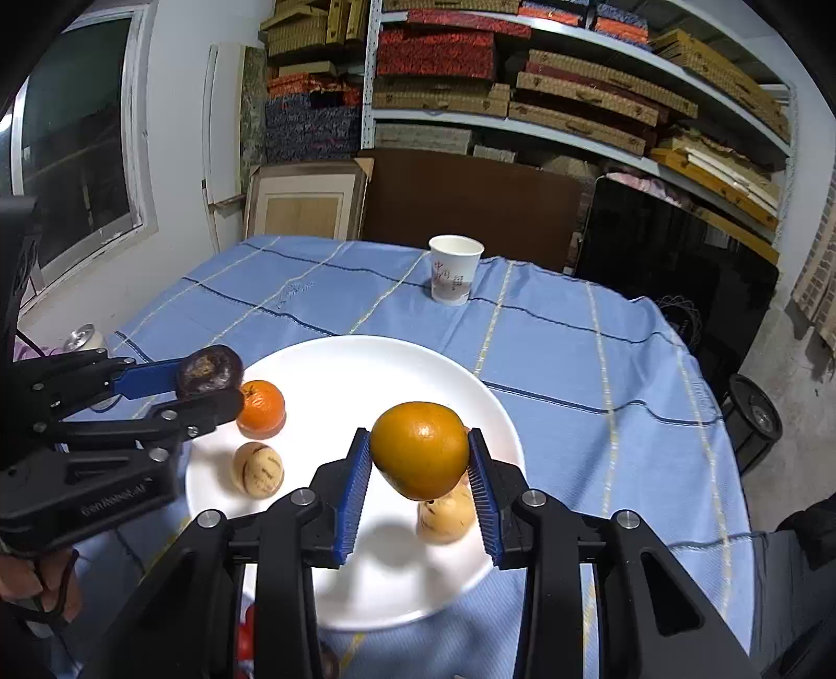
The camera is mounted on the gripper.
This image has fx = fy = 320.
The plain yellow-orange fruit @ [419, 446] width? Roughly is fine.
3 centimeters.
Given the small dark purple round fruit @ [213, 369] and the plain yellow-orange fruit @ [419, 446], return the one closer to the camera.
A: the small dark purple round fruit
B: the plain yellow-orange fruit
B
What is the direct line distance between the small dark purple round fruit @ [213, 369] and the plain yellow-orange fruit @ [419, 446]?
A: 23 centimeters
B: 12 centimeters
B
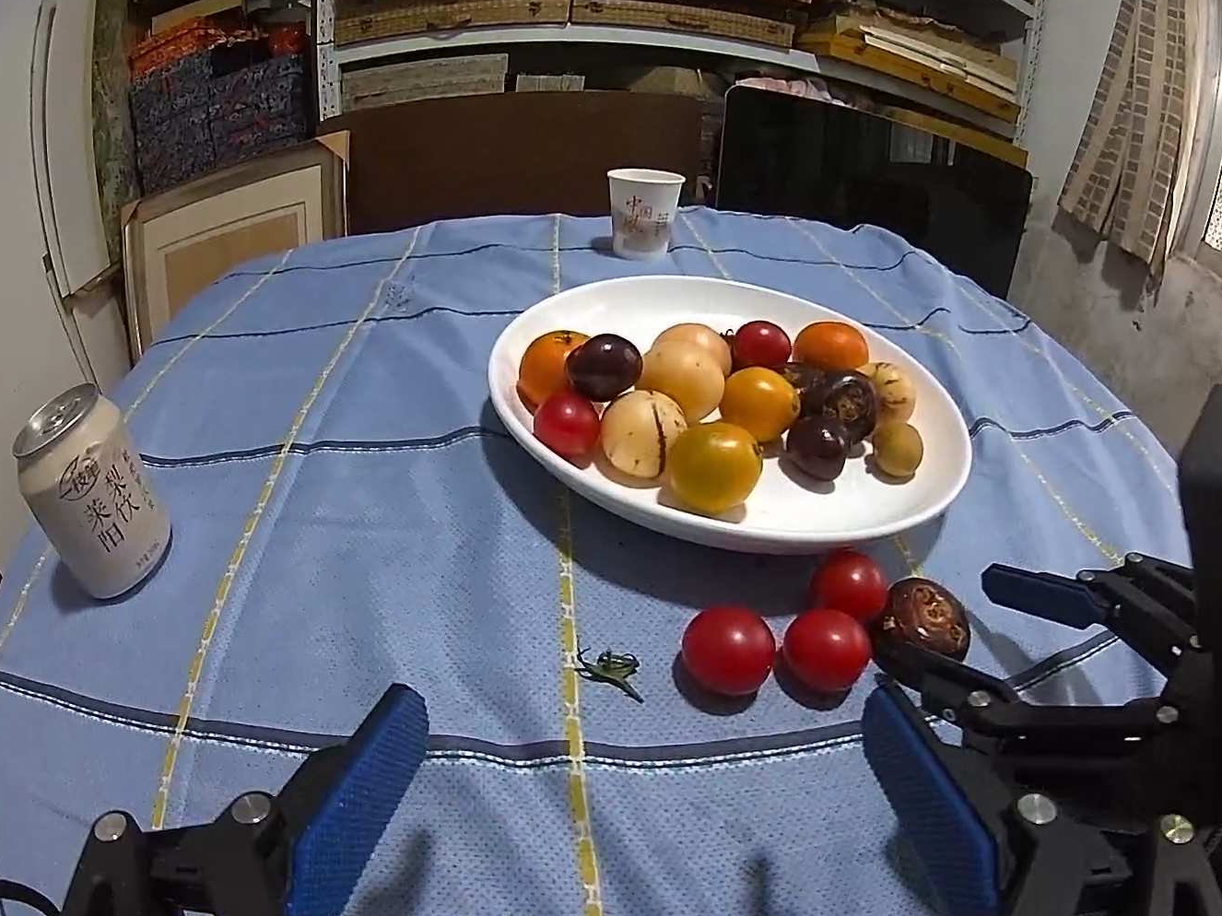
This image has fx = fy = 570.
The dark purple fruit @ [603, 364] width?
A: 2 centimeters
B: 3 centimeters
B
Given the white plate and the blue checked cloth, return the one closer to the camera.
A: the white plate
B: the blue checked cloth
B
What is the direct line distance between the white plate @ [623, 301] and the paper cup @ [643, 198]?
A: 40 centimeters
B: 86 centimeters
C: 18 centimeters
C
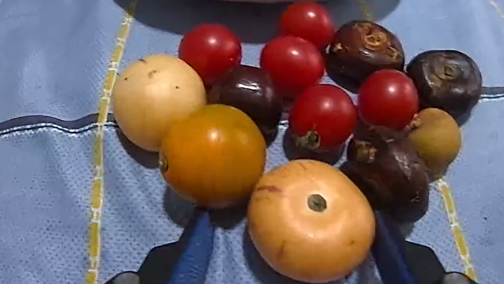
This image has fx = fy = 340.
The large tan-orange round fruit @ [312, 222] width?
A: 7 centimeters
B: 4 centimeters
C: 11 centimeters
B
